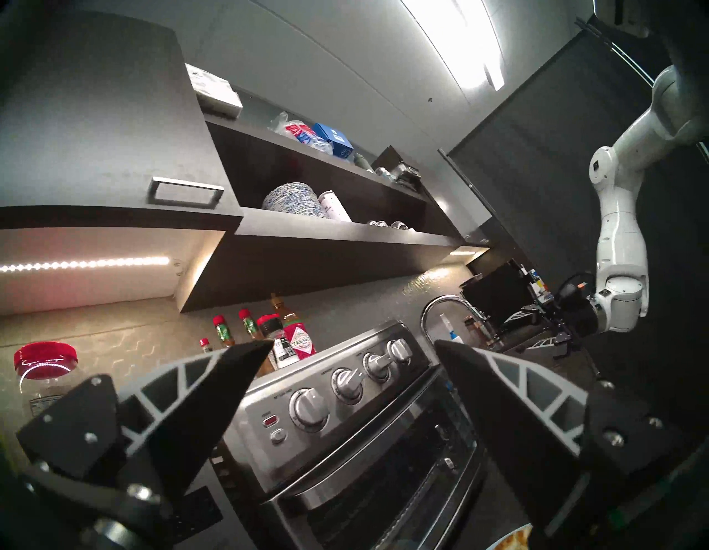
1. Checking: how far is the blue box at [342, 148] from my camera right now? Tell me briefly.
About 1.258 m.
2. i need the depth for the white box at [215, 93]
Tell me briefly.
Somewhere near 0.668 m.
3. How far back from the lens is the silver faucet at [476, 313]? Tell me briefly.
Maybe 1.164 m.
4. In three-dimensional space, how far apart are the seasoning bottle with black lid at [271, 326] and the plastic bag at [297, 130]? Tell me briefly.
Straight line: 0.907 m.
